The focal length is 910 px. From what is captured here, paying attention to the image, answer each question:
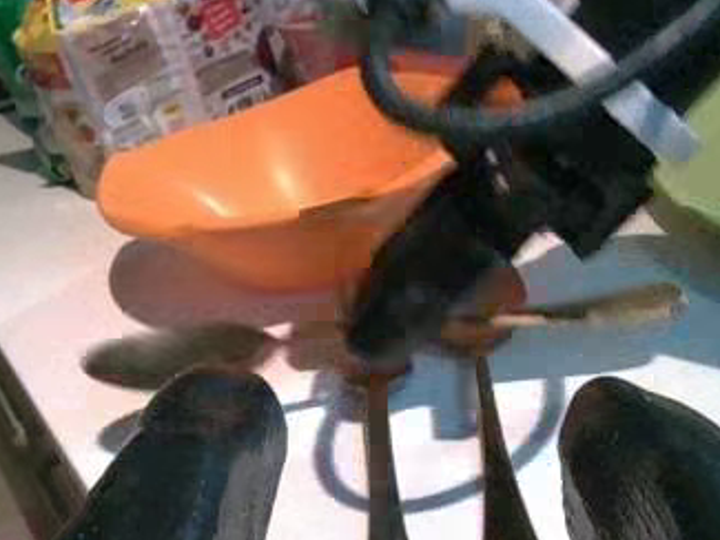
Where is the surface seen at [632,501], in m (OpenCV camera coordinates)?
(0.024, 0.021, 0.080)

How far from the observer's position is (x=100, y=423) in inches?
13.65

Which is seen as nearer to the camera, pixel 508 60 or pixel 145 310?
pixel 508 60

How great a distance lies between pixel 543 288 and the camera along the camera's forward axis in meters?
0.360

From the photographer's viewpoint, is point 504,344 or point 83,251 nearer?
point 504,344

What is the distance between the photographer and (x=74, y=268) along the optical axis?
0.500 metres

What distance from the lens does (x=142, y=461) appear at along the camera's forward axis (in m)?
0.076

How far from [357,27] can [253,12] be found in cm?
40.3

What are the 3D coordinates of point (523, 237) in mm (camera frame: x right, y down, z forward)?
(46, -8, 254)

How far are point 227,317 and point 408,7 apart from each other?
0.216 metres

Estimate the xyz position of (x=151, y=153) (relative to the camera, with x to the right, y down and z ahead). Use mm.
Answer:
(-106, -58, 460)

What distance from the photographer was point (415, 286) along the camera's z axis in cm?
27.4

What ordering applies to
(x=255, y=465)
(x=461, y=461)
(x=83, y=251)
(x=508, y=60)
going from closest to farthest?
(x=255, y=465), (x=508, y=60), (x=461, y=461), (x=83, y=251)

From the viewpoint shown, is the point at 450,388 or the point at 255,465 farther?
the point at 450,388

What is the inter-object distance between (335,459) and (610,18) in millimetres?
158

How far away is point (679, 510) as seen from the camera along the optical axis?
0.234 feet

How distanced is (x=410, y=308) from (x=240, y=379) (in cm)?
18.4

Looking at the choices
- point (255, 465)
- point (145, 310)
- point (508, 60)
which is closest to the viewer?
point (255, 465)

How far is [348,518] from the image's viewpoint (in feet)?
0.882

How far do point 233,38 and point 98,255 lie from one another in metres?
0.175

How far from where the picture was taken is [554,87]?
230 millimetres

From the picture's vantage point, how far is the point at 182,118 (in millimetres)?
581

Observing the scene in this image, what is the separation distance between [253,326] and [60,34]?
0.251m
